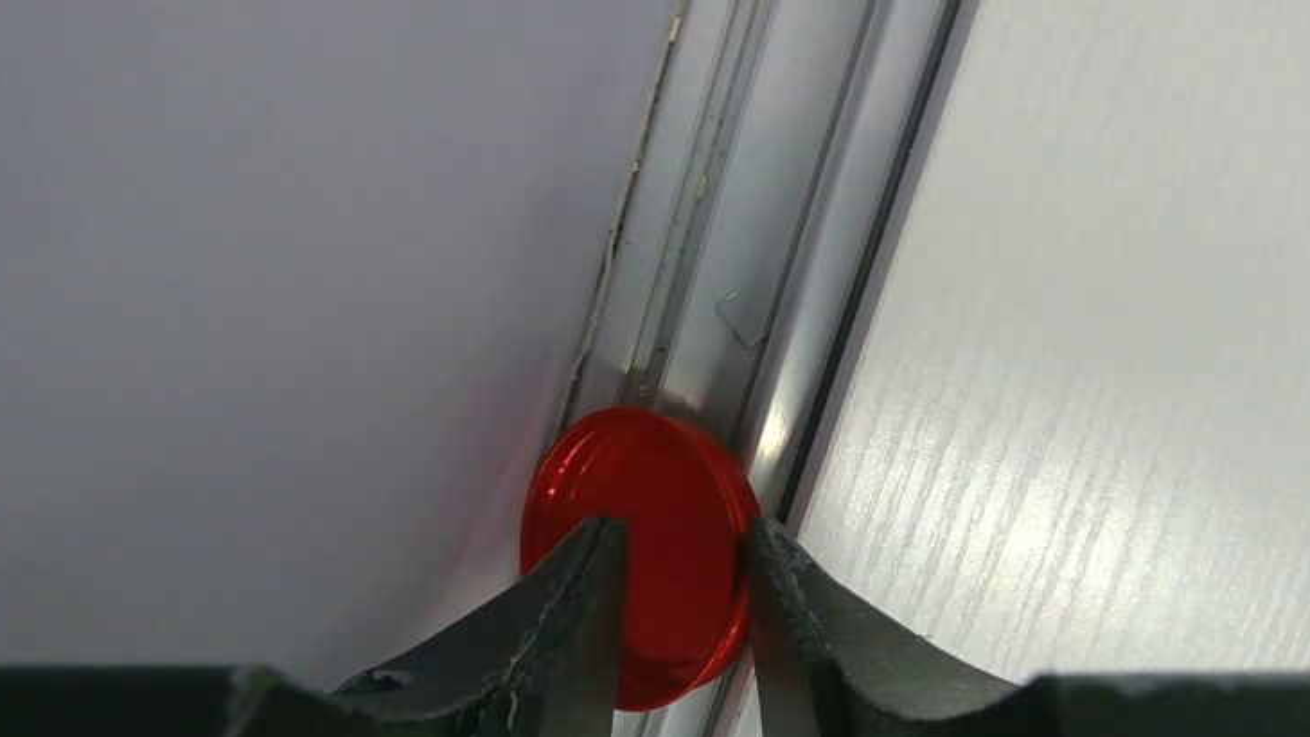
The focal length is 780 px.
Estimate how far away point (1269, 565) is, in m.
0.148
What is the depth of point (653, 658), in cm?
15.7
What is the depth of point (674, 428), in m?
0.155
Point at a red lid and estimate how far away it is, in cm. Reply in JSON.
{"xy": [633, 466], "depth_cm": 16.1}
